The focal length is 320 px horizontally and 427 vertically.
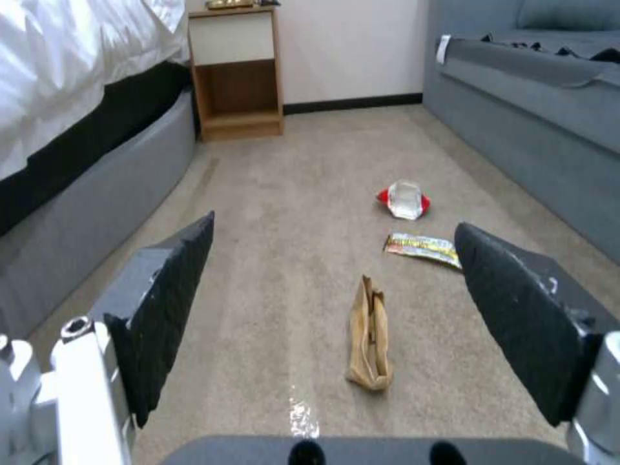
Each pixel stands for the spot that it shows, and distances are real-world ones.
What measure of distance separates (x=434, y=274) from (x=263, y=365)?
424 mm

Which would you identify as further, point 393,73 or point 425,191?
point 393,73

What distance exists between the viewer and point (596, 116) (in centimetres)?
71.2

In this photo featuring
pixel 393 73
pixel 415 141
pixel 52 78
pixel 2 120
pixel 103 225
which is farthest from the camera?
pixel 393 73

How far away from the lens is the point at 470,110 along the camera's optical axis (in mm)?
1289

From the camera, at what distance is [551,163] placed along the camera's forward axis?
2.862 feet

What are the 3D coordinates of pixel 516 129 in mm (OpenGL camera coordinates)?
(669, 247, -1009)

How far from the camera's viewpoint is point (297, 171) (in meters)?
1.231

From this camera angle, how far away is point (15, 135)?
0.524m

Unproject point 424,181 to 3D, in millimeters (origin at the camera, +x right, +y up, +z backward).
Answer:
(403, 130, -1102)

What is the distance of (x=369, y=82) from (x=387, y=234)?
1159mm

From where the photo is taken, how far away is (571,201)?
2.691 feet

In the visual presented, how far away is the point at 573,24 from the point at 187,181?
5.211 ft

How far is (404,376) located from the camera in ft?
1.784

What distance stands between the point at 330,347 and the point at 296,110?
4.703ft

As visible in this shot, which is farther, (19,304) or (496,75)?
(496,75)

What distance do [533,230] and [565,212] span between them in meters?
0.095

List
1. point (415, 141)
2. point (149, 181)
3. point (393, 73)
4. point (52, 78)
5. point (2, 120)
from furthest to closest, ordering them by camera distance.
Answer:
point (393, 73)
point (415, 141)
point (149, 181)
point (52, 78)
point (2, 120)

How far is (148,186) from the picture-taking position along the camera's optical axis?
3.290 feet

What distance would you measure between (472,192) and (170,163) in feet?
3.417

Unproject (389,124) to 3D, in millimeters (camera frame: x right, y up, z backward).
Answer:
(407, 412, -1614)

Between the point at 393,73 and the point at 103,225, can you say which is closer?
the point at 103,225

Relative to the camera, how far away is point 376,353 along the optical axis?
1.766 feet
